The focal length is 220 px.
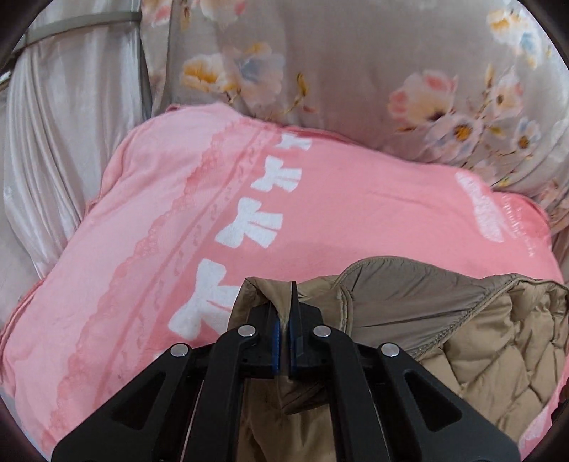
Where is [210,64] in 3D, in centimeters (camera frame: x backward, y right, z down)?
(-43.5, -19.7, -44.4)

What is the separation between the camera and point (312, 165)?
1.591 ft

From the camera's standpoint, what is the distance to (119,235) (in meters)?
0.31

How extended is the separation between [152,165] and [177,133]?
0.10 meters

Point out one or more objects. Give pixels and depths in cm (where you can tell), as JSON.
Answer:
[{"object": "pink blanket", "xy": [355, 199], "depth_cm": 42.7}, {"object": "tan quilted jacket", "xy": [462, 320]}]

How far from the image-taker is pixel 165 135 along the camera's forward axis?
433mm

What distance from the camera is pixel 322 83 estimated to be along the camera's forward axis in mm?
448

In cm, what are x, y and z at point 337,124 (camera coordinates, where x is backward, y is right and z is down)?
(-54.7, 14.7, -29.5)

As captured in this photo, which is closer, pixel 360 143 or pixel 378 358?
pixel 378 358

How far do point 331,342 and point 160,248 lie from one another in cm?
32.7

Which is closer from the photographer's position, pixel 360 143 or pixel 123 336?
pixel 123 336

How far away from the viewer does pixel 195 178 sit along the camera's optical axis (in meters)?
0.42

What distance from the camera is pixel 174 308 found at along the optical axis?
0.24m

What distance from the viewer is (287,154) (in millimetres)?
502

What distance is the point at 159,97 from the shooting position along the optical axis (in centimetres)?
45.3

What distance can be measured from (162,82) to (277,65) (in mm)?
308

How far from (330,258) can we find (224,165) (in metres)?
0.29

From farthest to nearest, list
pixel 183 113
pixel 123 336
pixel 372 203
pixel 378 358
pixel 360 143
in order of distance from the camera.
1. pixel 360 143
2. pixel 183 113
3. pixel 372 203
4. pixel 123 336
5. pixel 378 358
